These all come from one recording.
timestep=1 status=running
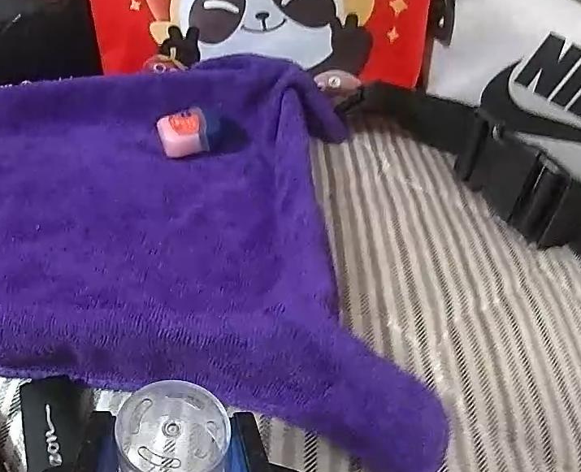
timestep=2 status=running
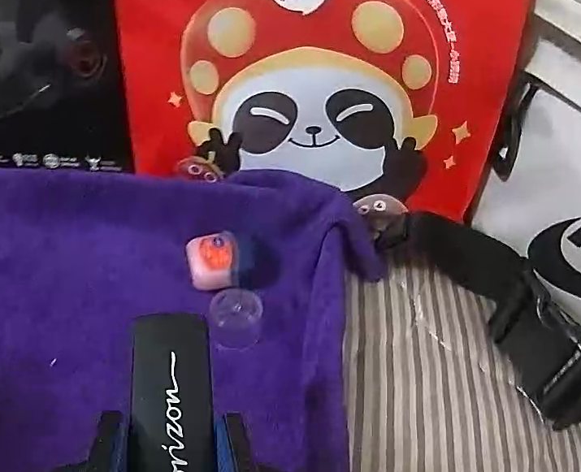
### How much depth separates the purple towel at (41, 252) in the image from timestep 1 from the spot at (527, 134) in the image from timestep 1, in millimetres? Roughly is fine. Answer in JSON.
{"estimate_mm": 72}

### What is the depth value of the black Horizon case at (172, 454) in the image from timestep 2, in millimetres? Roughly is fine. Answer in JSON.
{"estimate_mm": 105}

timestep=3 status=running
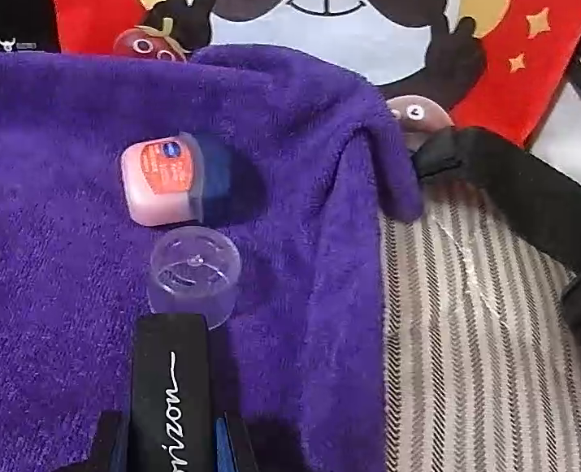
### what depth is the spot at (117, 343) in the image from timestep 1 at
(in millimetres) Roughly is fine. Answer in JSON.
{"estimate_mm": 150}

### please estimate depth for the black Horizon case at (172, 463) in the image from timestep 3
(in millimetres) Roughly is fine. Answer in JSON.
{"estimate_mm": 102}

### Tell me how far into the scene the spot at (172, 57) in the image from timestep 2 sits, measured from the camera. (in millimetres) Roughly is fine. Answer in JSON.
{"estimate_mm": 271}

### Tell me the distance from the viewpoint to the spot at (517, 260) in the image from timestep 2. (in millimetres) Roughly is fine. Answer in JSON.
{"estimate_mm": 282}

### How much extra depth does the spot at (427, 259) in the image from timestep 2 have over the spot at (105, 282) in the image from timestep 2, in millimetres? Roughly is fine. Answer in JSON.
{"estimate_mm": 56}

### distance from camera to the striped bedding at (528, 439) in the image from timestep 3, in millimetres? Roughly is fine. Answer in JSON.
{"estimate_mm": 147}

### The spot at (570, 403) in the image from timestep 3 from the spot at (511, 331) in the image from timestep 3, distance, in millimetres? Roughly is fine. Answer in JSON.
{"estimate_mm": 37}

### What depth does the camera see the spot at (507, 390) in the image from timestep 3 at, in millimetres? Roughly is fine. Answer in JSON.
{"estimate_mm": 158}

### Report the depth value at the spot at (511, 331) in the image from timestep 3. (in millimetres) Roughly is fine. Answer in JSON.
{"estimate_mm": 176}

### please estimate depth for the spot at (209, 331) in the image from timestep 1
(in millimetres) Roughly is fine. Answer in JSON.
{"estimate_mm": 150}

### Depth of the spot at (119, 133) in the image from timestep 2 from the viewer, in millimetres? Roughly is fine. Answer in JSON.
{"estimate_mm": 321}

